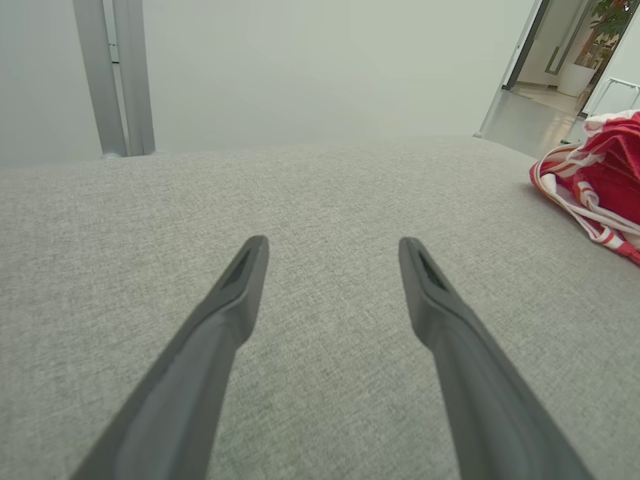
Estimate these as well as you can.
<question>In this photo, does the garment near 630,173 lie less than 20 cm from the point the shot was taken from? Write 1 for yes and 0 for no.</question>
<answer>0</answer>
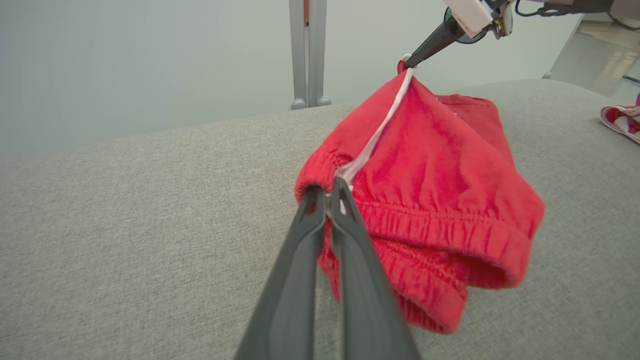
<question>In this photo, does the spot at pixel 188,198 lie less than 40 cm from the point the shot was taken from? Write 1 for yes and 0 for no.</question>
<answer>1</answer>
